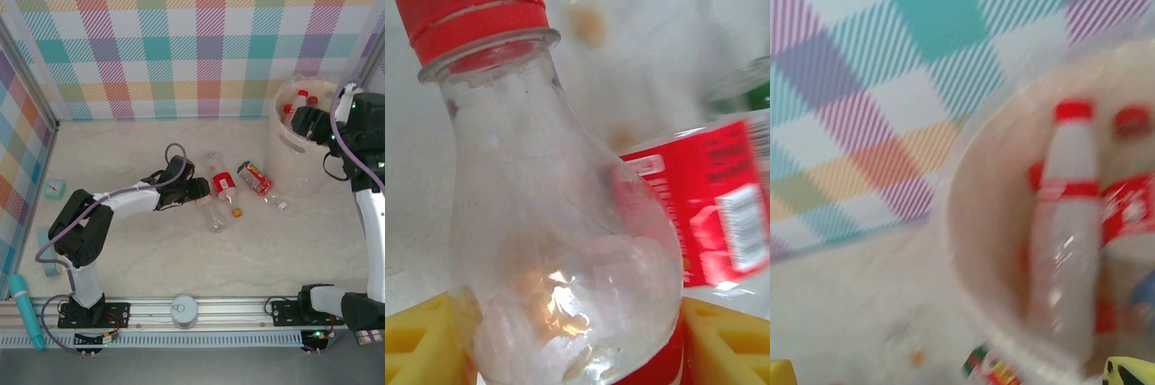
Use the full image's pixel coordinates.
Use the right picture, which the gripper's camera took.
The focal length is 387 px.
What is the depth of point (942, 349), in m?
0.543
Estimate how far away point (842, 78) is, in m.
0.499
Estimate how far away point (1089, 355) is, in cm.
30.1
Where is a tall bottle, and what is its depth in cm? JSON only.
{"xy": [1064, 233], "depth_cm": 28.8}
